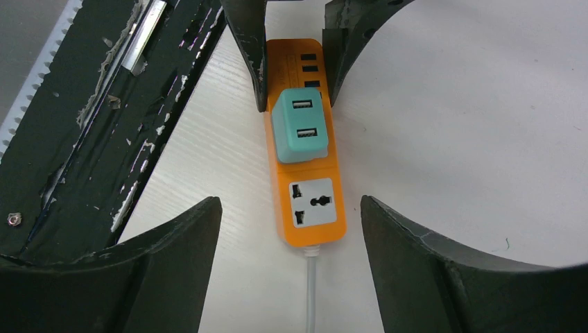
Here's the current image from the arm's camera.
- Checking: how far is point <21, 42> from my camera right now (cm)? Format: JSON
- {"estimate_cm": 26.0}
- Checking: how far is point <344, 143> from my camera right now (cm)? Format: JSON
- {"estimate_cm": 26.2}
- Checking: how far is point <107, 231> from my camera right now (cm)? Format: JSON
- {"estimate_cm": 25.2}
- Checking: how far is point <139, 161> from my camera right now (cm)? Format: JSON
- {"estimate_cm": 25.7}
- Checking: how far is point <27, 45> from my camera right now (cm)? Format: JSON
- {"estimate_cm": 26.0}
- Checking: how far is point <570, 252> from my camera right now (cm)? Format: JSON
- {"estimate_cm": 25.8}
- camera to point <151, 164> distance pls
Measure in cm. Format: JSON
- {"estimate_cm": 25.8}
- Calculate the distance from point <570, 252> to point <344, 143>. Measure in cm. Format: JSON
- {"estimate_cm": 21.8}
